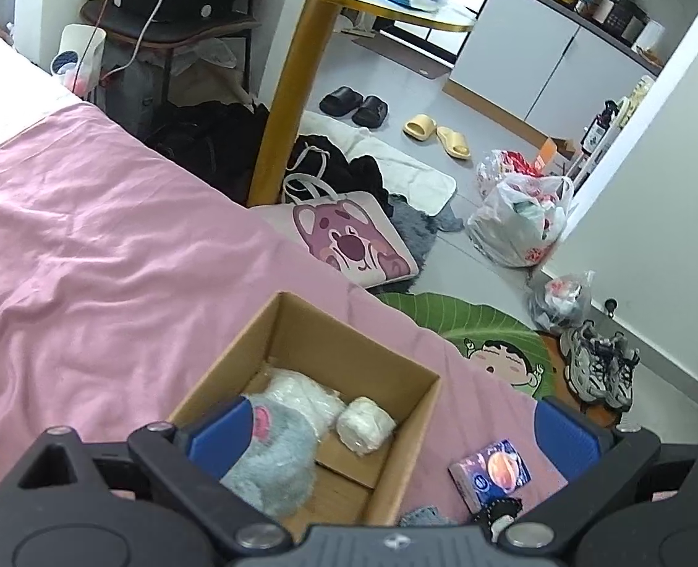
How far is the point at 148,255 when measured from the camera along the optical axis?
0.457 m

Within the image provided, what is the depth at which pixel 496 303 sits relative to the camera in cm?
128.8

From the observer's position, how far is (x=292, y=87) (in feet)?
2.913

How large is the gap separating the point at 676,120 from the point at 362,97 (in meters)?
1.266

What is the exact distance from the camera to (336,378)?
1.298 ft

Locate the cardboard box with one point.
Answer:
(301, 373)

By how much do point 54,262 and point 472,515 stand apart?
0.473 meters

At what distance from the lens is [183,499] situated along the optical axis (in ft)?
0.227

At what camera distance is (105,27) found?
927 mm

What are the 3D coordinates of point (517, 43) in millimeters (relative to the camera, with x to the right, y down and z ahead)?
(826, -1233, 2003)

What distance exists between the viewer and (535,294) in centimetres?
129.4

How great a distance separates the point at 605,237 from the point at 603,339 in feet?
1.002

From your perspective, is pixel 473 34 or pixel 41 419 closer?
pixel 41 419

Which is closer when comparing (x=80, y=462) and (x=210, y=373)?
(x=80, y=462)

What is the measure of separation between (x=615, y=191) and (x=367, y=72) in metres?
1.544

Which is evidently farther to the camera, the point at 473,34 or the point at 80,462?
the point at 473,34

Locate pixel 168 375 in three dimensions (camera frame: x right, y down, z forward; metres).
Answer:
(-0.161, 0.080, 0.381)

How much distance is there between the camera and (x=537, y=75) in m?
2.044
